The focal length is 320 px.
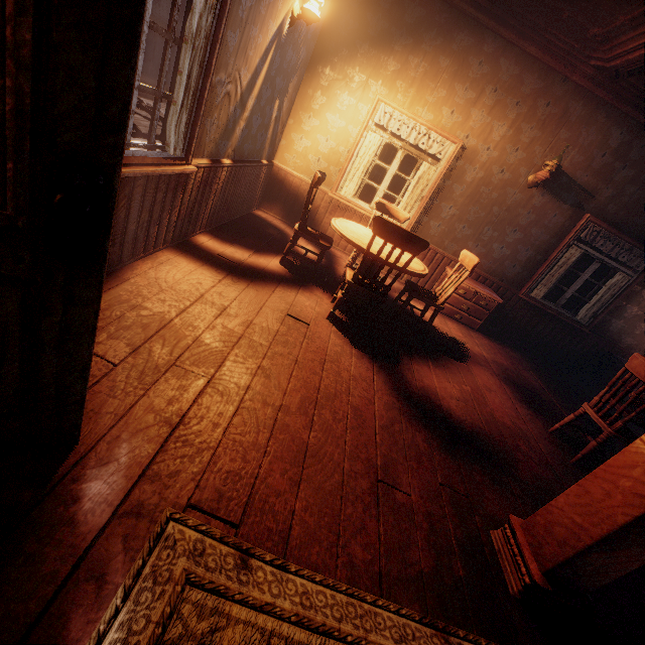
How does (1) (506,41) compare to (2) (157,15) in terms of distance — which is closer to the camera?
(1) (506,41)

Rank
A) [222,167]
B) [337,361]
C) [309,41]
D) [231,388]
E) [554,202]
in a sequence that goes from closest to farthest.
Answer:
[231,388] → [337,361] → [222,167] → [309,41] → [554,202]

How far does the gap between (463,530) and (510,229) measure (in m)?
5.26

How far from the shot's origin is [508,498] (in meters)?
2.46

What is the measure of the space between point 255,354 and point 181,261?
137 cm

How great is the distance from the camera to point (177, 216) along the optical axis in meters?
3.15

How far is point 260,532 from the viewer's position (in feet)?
4.84

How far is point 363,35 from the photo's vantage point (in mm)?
4734

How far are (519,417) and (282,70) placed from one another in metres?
5.12

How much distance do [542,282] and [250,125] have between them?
220 inches

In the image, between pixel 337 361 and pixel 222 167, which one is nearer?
pixel 337 361

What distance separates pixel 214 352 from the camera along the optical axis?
7.59 ft

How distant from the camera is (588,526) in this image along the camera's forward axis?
5.36ft

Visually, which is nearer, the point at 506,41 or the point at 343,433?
the point at 343,433

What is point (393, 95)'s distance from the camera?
5008 millimetres

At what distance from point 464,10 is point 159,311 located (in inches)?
222

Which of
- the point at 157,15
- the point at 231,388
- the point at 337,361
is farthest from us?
the point at 157,15

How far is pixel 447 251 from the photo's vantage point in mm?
5941

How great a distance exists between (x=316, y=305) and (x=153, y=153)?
2.07 meters

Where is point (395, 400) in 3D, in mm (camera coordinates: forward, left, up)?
(2850, -646, -690)

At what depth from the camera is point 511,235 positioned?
5.69 metres

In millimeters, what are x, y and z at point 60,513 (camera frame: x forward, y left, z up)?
(1207, 979, -715)

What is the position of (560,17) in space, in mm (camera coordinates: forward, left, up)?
(3941, -2913, 3726)
